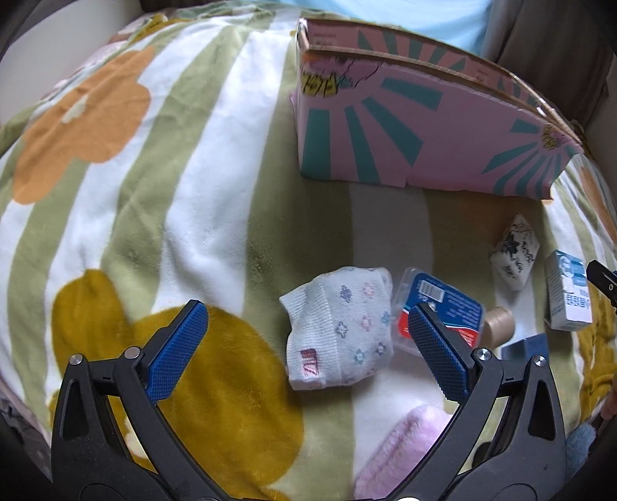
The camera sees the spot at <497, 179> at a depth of 17 cm.
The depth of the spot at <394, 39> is 19 cm.
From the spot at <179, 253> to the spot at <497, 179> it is 28 cm.
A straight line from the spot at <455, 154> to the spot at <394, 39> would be 17 cm long.
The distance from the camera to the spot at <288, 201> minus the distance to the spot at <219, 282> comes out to 2 cm.
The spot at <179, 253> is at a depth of 15 cm.
